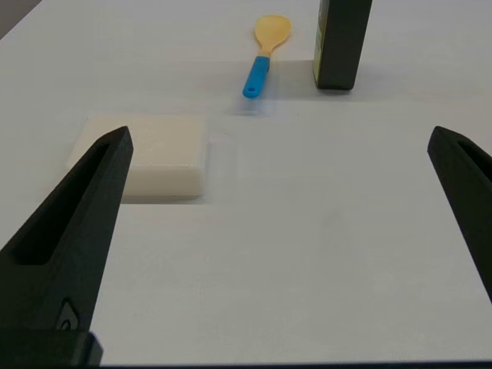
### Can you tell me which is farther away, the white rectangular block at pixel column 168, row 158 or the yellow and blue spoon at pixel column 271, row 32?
the yellow and blue spoon

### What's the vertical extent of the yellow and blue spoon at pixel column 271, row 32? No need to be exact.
19 mm

